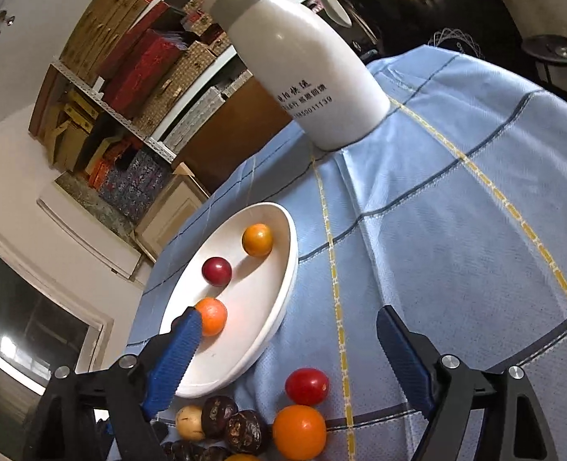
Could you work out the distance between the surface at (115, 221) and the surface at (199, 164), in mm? 782
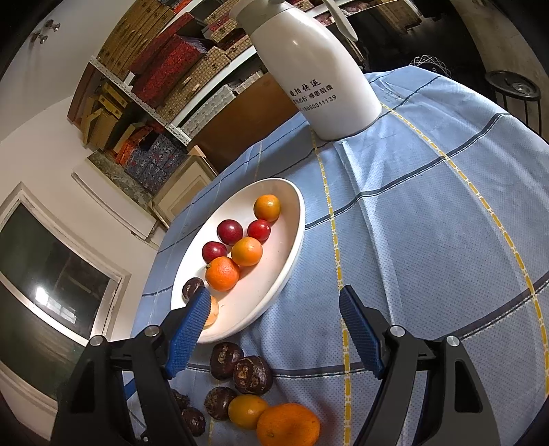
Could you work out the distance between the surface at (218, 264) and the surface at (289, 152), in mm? 282
